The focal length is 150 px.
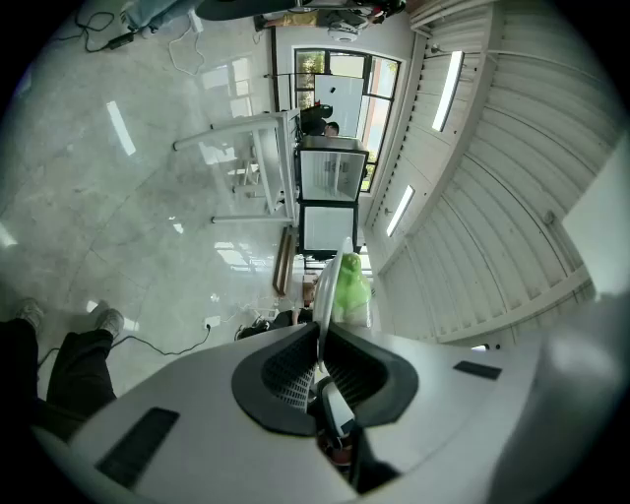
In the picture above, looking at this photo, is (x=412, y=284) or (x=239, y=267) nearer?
(x=239, y=267)

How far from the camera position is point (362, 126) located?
2.902 metres

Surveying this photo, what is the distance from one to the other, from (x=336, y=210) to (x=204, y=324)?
1454 millimetres

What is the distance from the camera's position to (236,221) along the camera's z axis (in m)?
1.166

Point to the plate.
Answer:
(325, 285)

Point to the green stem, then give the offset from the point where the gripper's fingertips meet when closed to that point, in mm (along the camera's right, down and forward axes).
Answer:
(350, 285), offset (17, -25, -2)

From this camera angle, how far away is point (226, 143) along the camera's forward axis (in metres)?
1.214

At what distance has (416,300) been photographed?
97.61 inches

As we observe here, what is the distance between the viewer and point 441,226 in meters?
1.957

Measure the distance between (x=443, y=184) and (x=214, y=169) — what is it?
289.7 cm

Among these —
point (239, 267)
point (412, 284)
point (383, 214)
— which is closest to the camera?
point (239, 267)

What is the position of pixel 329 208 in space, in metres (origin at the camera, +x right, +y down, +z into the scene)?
(0.093, -0.308, 1.117)

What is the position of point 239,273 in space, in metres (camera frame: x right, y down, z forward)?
(-0.955, 0.308, 1.708)

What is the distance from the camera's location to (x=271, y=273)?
9.844 feet

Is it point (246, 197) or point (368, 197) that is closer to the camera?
point (246, 197)

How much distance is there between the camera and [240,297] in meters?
1.699

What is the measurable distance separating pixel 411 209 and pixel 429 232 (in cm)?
73.1

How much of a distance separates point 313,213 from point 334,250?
1.095 ft

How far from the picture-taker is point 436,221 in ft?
6.767
